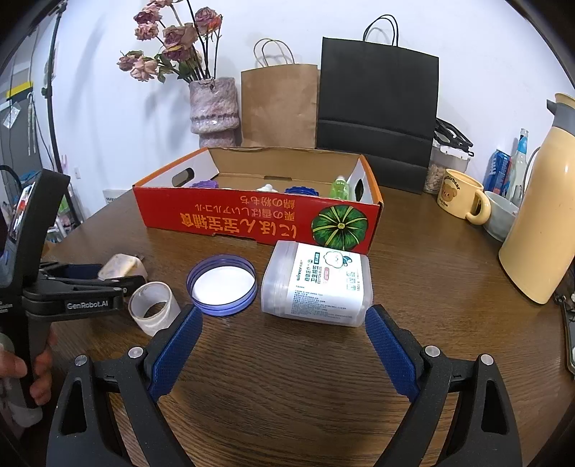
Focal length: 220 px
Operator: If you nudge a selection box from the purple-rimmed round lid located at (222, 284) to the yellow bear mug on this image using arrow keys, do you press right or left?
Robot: Right
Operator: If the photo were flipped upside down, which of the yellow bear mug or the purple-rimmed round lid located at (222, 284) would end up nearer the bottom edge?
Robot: The yellow bear mug
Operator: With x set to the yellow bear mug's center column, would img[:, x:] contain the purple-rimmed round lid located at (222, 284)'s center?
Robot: No
